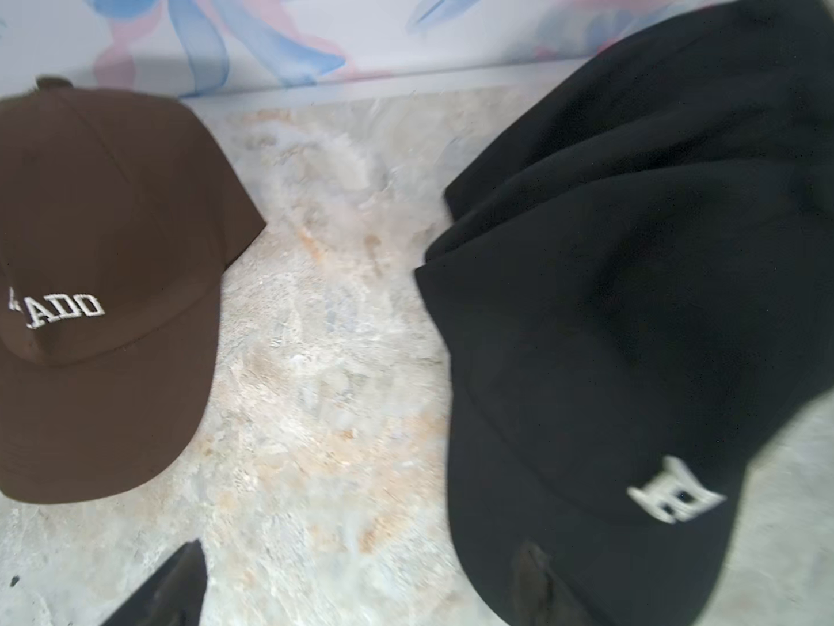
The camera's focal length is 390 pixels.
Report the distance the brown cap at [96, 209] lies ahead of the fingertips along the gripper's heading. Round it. About 0.14 m, forward only.
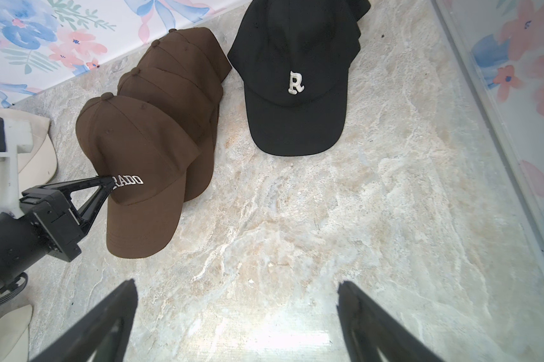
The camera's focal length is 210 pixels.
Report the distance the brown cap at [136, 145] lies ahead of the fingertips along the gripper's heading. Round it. About 0.21 m, forward only.
